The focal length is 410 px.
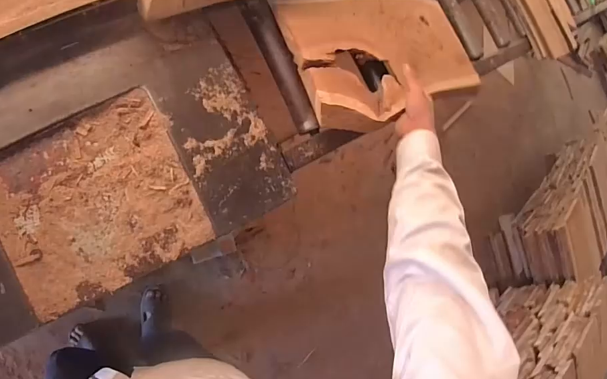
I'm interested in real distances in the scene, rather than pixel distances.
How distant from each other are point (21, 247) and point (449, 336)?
0.565 meters

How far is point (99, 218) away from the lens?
22.02 inches

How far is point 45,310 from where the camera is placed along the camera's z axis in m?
0.491

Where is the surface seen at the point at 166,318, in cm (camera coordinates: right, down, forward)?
(-49.4, 48.7, 141.8)

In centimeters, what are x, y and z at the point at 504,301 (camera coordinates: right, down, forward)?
(117.4, 58.7, 205.6)

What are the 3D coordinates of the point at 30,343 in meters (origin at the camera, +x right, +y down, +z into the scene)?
(-0.938, 0.566, 1.149)

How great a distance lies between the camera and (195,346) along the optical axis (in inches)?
57.35

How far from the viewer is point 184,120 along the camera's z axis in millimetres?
631

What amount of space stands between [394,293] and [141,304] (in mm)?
1179

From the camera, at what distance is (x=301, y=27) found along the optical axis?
2.338 ft

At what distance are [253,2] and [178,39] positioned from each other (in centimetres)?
17.8

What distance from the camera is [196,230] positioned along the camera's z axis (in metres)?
0.622

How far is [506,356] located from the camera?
1.009 feet

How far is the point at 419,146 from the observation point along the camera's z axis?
0.595 metres

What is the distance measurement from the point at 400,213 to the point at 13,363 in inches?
56.38

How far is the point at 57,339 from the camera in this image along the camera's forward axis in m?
1.210
